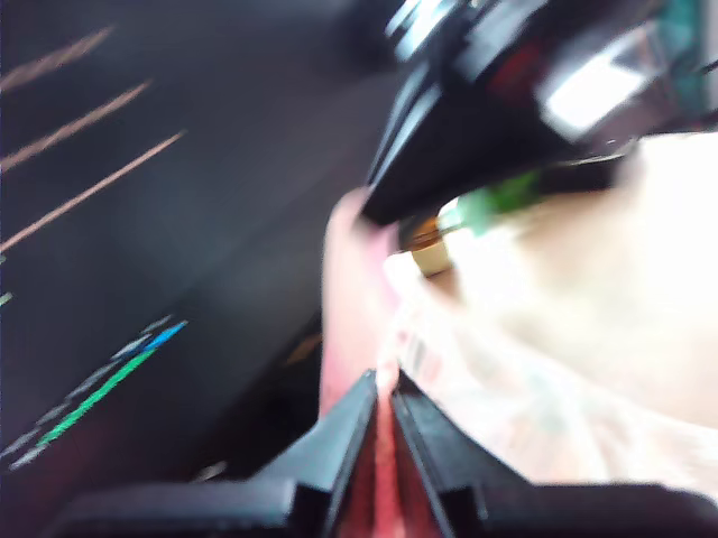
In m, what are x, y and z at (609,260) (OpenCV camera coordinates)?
(0.249, -0.015, 0.522)

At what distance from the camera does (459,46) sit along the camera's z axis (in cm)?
13.6

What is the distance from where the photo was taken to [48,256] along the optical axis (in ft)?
0.857

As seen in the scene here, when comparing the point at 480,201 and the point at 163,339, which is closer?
the point at 163,339

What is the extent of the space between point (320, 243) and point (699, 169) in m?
0.473

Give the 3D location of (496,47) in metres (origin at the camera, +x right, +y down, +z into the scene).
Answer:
(0.034, -0.059, 0.132)

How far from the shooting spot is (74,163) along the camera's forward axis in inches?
10.56

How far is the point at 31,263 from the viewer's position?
25.6 cm

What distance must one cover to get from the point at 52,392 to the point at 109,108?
15.5 cm

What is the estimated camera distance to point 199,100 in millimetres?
314

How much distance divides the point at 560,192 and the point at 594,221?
0.262 ft

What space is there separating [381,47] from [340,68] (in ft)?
0.177

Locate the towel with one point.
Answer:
(370, 291)

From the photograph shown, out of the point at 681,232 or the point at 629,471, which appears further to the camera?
the point at 681,232

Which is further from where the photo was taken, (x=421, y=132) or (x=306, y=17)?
(x=306, y=17)

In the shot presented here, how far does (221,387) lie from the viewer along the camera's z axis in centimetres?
34.1

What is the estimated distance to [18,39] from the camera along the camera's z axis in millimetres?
246

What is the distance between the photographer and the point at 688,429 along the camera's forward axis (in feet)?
1.161
